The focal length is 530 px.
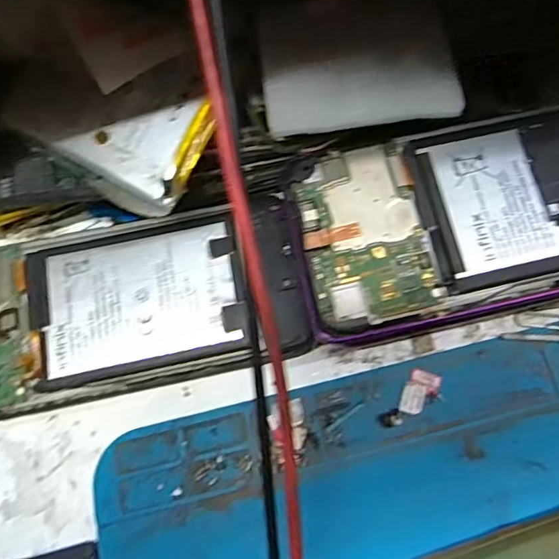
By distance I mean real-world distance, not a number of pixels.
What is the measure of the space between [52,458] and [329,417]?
0.116 meters

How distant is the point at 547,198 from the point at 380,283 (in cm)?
7.1

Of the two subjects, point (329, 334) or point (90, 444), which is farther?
point (90, 444)

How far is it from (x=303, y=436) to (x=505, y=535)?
0.288ft

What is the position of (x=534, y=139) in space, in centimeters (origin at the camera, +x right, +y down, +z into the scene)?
(10.0, -5.5, 19.2)

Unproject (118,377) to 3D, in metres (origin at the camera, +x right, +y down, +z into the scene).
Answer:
(-0.063, 0.040, 0.226)

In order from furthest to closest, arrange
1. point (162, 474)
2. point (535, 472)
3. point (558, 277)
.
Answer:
point (162, 474), point (535, 472), point (558, 277)

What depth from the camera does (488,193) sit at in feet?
0.615

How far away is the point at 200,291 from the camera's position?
229 millimetres

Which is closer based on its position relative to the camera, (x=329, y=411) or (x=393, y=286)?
(x=393, y=286)

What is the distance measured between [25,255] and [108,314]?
49 mm

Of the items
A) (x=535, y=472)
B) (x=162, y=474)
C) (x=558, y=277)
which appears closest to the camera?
(x=558, y=277)

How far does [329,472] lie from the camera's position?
0.703 ft

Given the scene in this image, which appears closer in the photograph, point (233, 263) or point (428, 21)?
point (428, 21)

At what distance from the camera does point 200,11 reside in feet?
0.413

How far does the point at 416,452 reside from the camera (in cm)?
21.2

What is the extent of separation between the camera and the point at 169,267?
0.769ft

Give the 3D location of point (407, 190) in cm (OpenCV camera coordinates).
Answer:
(5.0, -3.4, 19.3)

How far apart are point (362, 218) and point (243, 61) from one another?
7.4cm

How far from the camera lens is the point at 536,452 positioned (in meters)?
0.204

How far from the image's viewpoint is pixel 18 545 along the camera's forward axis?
0.226 m

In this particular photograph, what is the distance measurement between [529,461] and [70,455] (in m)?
0.189

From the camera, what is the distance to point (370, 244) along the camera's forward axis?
0.189 meters
